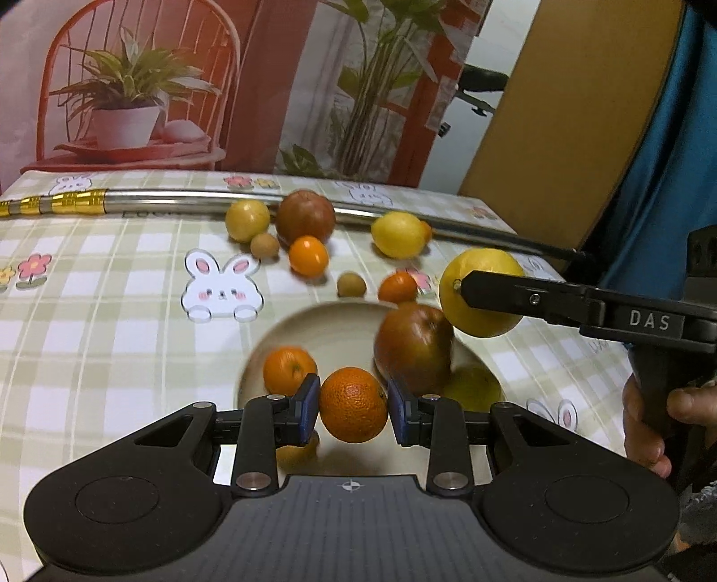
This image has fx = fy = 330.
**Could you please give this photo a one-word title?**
Fruit

**how far away is the reddish-brown apple at pixel (414, 347) from the camera in this shot
Measure in m. Roughly is fine. Format: JSON**
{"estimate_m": 0.19}

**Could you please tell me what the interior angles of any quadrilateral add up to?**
The interior angles of a quadrilateral add up to 360 degrees.

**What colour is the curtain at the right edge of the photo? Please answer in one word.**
Blue

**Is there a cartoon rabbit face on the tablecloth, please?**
Yes, there is.

**Verify: the spot at pixel (525, 348) has smaller depth from the camera than the bowl at pixel (323, 326). Format: JSON**
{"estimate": false}

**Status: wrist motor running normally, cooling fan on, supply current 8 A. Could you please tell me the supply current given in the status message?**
The supply current is 8 A.

**What's the depth of the checked tablecloth at pixel (112, 291) in this frame? Measure in m. Roughly is fine. Format: JSON**
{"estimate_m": 0.22}

**I need to know if the spot at pixel (192, 239) is closer than 0.44 meters to the camera. Format: JSON**
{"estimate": true}

